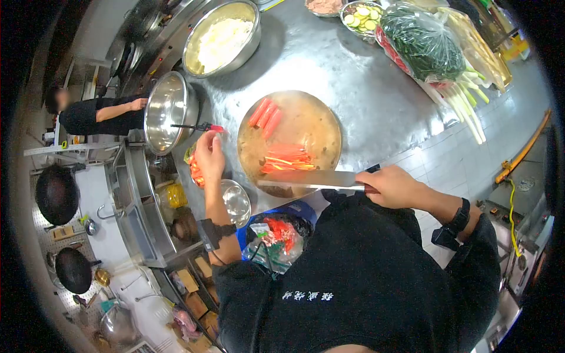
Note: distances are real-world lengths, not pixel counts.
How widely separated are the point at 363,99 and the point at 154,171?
5.906 feet

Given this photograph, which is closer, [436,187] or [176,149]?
[176,149]

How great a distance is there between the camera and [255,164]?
1.951ft

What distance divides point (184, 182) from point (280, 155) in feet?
1.688

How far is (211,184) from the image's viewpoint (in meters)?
0.382

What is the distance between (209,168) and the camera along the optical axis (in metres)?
0.380

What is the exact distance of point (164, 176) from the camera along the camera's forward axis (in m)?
1.497

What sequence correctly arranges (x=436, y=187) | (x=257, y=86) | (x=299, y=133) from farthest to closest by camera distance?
(x=436, y=187)
(x=257, y=86)
(x=299, y=133)

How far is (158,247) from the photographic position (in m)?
1.056

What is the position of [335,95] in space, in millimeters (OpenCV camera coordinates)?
(167, -236, 519)

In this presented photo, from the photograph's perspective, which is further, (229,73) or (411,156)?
(411,156)

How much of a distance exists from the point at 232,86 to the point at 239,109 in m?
0.107

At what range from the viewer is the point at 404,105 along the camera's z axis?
1.449ft

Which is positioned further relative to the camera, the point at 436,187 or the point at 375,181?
the point at 436,187

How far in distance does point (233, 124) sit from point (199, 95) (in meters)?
0.250

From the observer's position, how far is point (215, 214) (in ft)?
1.232

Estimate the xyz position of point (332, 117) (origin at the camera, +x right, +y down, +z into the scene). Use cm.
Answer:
(14.1, -15.2, 49.0)

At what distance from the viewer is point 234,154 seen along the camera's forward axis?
26.17 inches

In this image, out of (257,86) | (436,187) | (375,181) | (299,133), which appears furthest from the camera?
(436,187)

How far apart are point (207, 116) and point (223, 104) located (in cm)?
9.2

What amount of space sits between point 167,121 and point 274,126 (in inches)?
23.37

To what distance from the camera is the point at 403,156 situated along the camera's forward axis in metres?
1.057

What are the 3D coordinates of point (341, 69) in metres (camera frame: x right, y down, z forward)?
(0.188, -0.323, 0.494)
